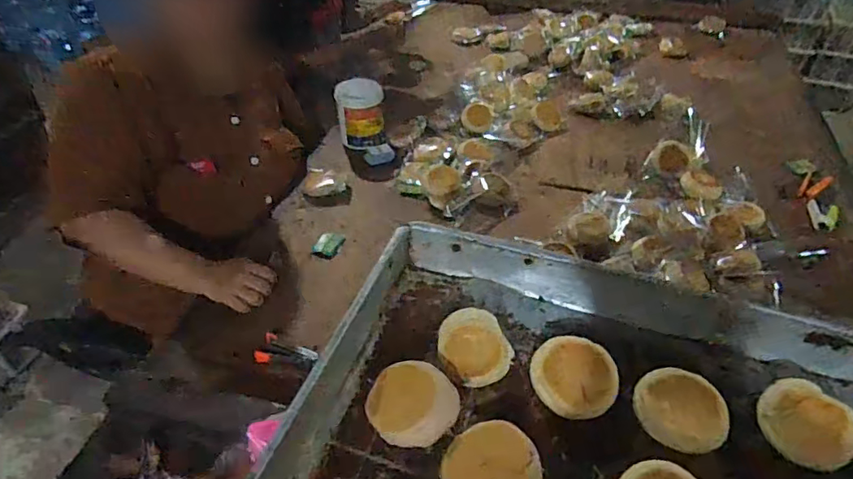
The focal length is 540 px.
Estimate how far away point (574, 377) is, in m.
0.498
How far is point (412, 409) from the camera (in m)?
0.467
